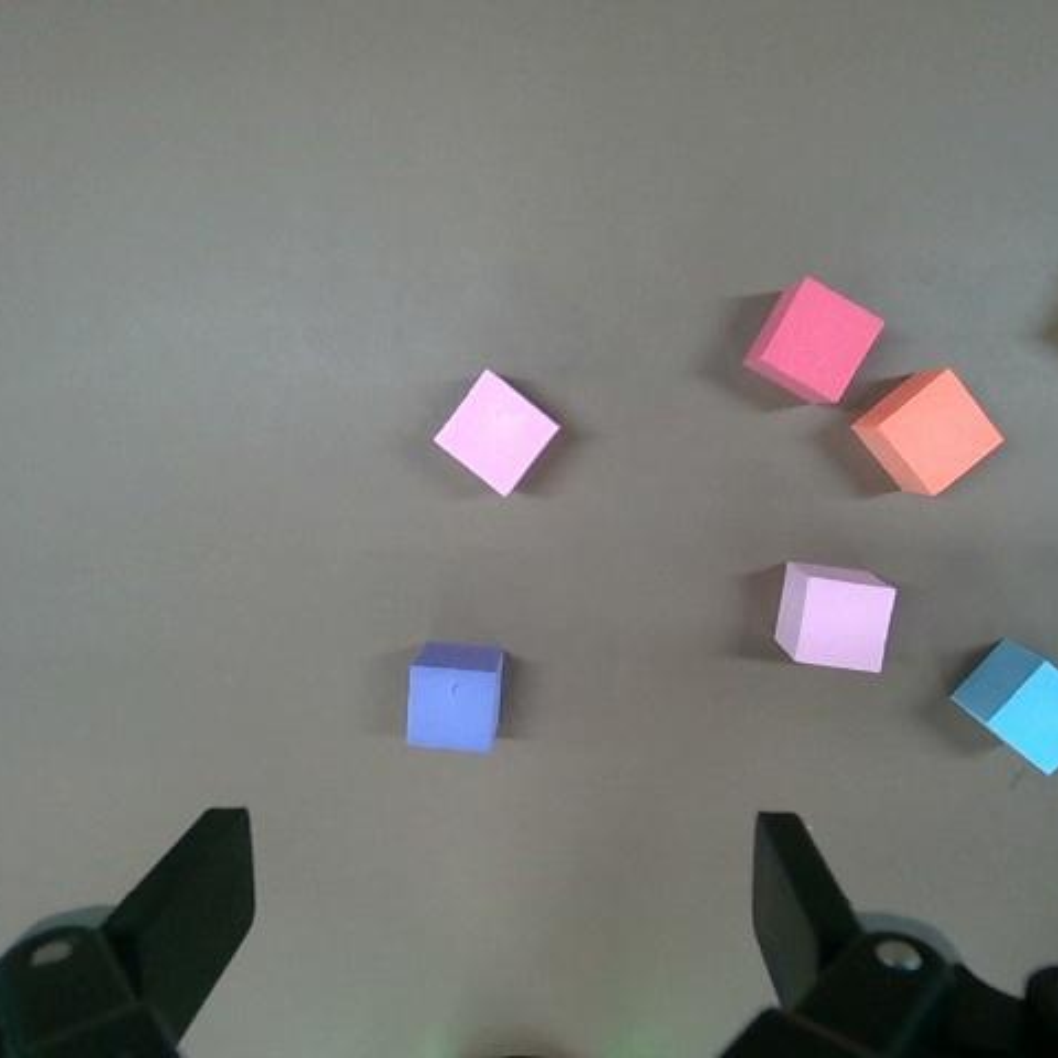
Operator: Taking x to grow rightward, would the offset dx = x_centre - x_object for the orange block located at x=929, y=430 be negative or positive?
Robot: negative
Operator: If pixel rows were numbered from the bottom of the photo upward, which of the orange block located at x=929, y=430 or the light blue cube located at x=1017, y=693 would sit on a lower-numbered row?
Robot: the light blue cube
